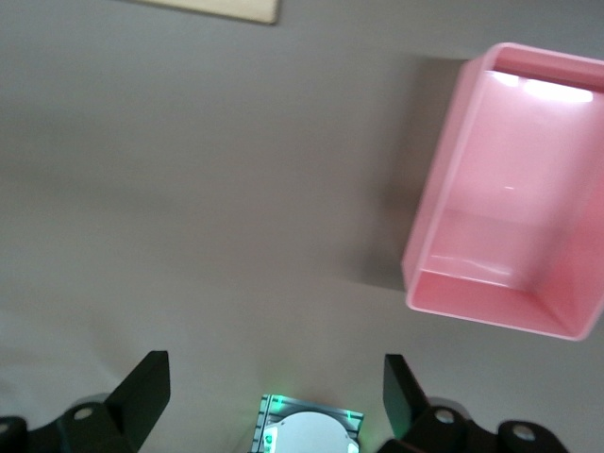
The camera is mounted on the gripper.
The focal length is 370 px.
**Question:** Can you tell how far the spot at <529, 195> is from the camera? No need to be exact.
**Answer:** That's 512 mm.

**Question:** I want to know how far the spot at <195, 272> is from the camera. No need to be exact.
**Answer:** Estimated at 598 mm.

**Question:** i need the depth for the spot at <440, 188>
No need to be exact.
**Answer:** About 434 mm from the camera.

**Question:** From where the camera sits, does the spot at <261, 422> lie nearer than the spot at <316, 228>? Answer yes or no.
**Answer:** No

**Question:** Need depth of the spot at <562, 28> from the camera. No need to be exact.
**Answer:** Close to 437 mm.

